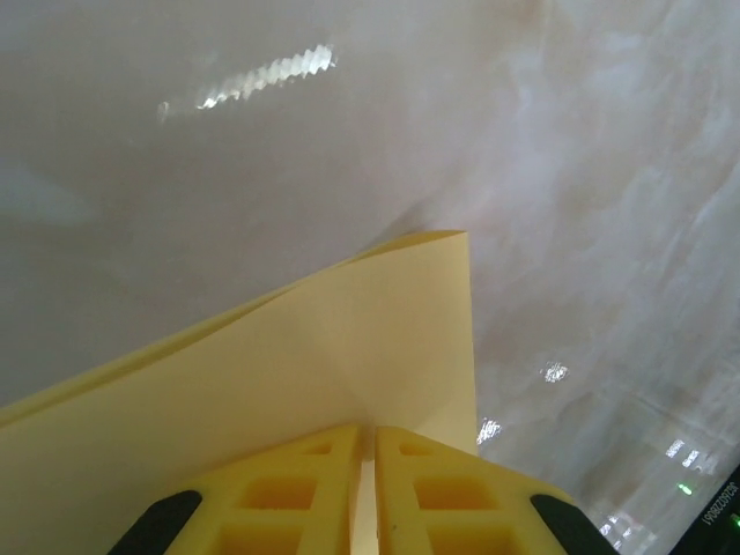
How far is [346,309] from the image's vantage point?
7.9 cm

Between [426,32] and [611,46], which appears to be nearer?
[426,32]

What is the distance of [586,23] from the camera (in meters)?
0.090

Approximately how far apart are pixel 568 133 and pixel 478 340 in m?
0.050

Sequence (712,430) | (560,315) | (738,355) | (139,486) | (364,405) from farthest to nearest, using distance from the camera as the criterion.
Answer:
(712,430) → (738,355) → (560,315) → (364,405) → (139,486)

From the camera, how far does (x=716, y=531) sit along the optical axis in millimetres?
313

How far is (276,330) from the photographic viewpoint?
7.3 cm

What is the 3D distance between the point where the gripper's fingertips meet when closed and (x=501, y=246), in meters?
0.051

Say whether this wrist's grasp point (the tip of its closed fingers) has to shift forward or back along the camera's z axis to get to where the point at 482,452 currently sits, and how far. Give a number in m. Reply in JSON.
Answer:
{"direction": "forward", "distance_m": 0.030}

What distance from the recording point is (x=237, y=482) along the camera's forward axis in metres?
0.067

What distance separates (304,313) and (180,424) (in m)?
0.025

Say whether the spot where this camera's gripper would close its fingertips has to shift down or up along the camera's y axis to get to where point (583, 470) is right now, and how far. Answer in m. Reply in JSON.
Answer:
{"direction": "down", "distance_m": 0.037}

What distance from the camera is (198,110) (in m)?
0.056

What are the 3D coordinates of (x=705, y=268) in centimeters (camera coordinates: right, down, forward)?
(13.1, -0.5, 17.1)

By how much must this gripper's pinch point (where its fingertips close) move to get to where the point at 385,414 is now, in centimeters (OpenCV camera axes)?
(0.4, -0.7, -0.1)

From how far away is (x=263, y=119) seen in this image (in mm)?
61

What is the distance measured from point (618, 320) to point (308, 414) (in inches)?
4.34

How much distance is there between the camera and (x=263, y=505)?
0.230 ft

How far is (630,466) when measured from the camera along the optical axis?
201 millimetres

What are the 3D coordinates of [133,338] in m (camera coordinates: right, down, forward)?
(-0.031, 0.008, 0.061)

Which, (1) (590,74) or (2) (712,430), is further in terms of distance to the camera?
(2) (712,430)

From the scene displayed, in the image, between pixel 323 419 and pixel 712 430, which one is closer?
pixel 323 419

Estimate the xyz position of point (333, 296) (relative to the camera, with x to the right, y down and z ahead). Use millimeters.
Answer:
(-5, 3, 77)

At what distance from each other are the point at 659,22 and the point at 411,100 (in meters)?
0.074

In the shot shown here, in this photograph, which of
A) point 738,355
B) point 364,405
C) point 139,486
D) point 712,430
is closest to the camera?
point 139,486

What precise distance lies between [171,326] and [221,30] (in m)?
0.039

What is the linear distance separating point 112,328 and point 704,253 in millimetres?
192
